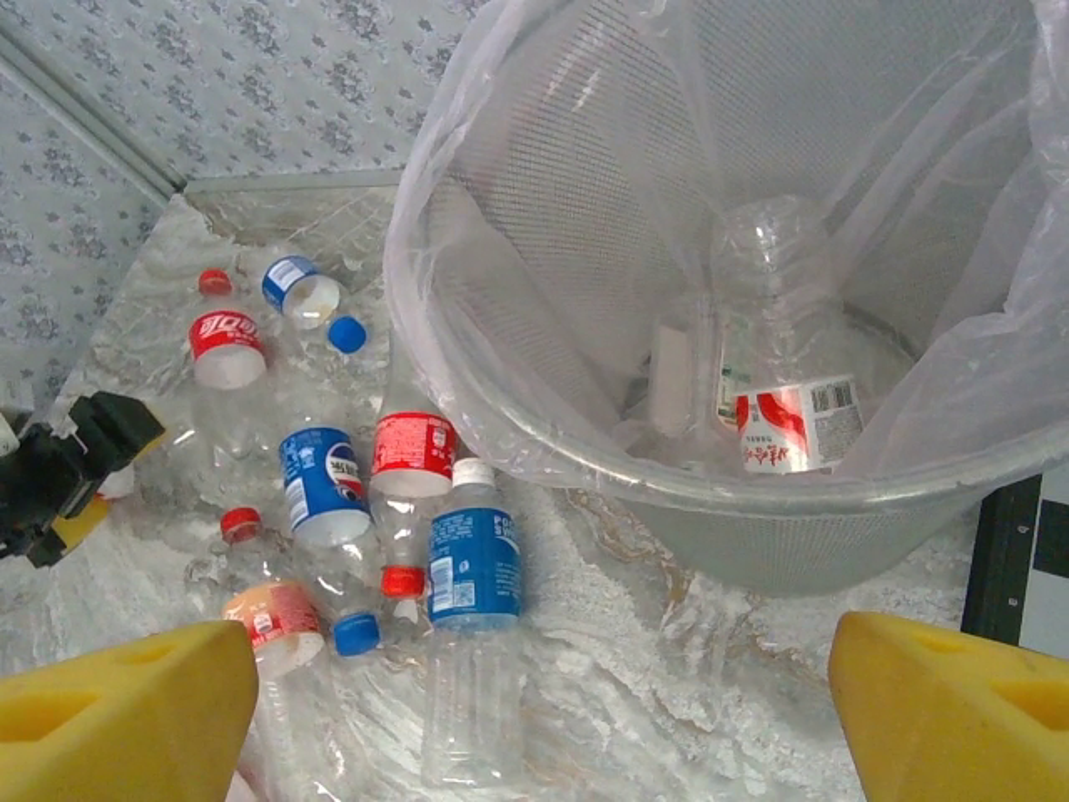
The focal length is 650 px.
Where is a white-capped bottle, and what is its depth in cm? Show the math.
Location: (473, 727)
Edge pixels: (431, 623), (516, 623)
Size in the image = 516 − 431 = 85 px
Real size ≈ 5.6 cm
Depth = focal length × real size ÷ size in the image = 650 × 5.6 ÷ 85 = 42.8 cm
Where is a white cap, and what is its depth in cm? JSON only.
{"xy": [470, 472], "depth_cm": 46.5}
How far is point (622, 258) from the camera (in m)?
0.376
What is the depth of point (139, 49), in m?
0.667
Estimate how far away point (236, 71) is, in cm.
66.0
